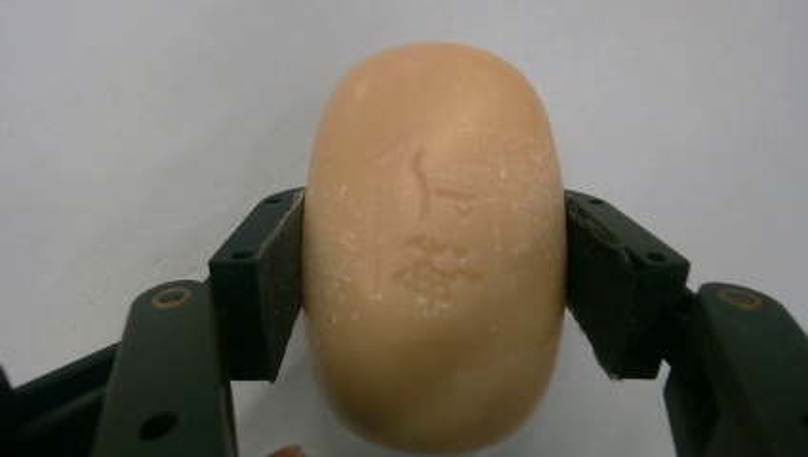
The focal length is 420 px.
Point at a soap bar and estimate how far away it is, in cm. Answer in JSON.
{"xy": [435, 235], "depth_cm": 7.9}
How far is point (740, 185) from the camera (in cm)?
13.1
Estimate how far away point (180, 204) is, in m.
0.12
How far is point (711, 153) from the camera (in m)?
0.13
